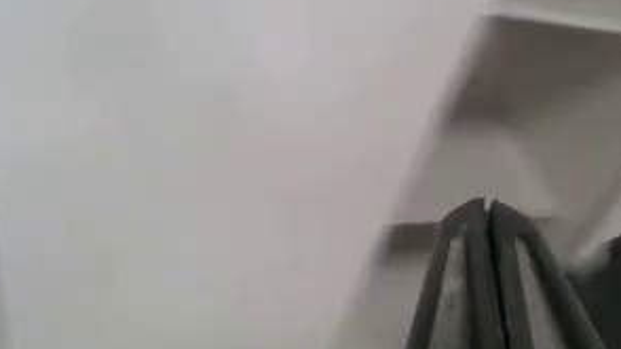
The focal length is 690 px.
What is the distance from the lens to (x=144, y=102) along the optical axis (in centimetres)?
24.9

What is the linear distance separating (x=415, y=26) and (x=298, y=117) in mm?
57

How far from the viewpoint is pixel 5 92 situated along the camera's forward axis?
231mm

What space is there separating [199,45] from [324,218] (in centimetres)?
10.0

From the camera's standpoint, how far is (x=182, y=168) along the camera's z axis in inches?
10.62

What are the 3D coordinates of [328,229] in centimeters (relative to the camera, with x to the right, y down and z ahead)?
(0.9, 2.5, 31.6)

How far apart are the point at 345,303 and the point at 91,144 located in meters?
0.15

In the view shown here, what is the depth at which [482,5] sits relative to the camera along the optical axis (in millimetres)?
282

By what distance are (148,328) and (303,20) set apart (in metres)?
0.15

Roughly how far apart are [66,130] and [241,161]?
63 mm

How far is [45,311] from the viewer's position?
283 mm

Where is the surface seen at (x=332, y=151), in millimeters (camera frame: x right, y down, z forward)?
(10, -9, 291)

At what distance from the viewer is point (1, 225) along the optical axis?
255 mm

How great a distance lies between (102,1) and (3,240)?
92 mm

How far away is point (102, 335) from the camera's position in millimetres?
302

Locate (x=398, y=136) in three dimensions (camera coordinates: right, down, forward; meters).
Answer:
(0.039, -0.016, 0.300)

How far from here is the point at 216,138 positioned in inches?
10.54

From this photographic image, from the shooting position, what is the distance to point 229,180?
28.1cm
